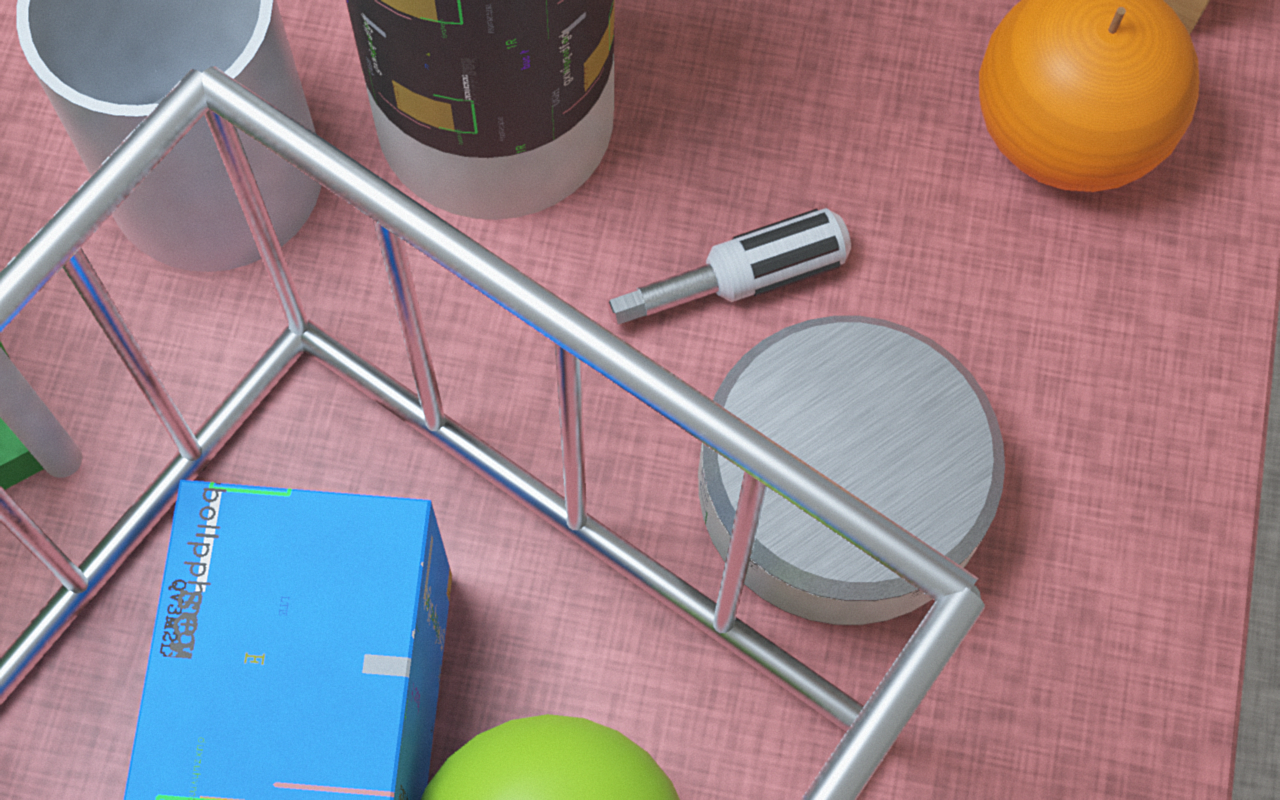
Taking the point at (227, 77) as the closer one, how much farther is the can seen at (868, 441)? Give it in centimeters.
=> 9.6
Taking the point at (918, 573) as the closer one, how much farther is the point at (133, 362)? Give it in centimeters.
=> 8.8
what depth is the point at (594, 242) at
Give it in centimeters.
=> 58.1
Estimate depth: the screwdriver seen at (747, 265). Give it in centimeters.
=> 55.9
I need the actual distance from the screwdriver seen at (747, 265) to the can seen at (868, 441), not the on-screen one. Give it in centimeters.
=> 7.2
